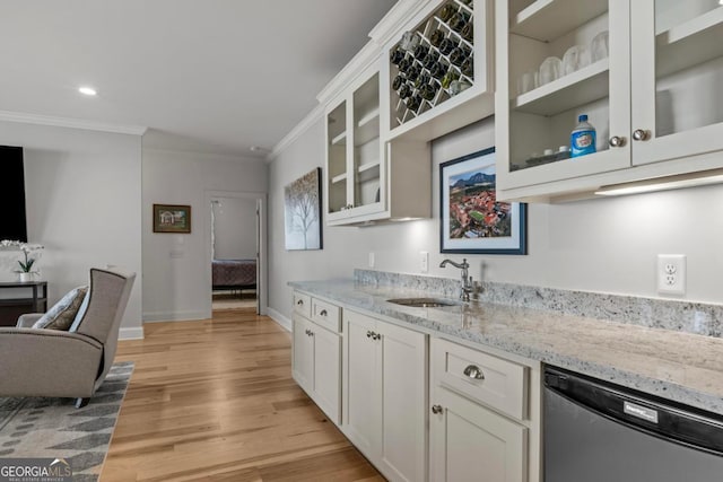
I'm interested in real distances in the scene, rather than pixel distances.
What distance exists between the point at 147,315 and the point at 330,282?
4033 mm

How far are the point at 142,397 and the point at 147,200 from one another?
12.3 feet

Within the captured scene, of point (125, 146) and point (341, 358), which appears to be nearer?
point (341, 358)

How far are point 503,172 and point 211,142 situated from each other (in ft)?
16.5

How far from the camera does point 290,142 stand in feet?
17.9

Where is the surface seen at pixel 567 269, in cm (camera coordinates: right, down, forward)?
(83, 11, 166)

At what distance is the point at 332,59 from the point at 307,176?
1.70 meters

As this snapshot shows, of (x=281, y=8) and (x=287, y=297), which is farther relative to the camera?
(x=287, y=297)

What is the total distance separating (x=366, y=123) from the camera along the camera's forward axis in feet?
8.99

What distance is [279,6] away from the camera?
2.44m

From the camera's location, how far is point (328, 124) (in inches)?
127

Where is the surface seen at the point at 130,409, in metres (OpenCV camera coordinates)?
(-1.61, 1.17, 2.88)

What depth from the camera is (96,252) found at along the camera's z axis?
4.93 metres

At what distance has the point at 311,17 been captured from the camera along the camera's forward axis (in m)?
2.57

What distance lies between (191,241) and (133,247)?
1.22 m

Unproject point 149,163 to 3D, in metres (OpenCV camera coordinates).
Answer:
(-3.12, -1.15, 6.08)

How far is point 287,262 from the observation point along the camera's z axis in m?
5.68

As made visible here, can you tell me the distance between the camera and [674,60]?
3.60 feet

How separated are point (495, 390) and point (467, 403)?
0.17 m

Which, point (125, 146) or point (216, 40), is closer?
point (216, 40)

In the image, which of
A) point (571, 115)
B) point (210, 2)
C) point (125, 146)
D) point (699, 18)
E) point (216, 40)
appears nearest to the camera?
point (699, 18)

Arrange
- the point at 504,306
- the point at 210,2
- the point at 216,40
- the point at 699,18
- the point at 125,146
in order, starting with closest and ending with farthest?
the point at 699,18 → the point at 504,306 → the point at 210,2 → the point at 216,40 → the point at 125,146

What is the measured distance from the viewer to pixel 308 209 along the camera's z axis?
4.71 m
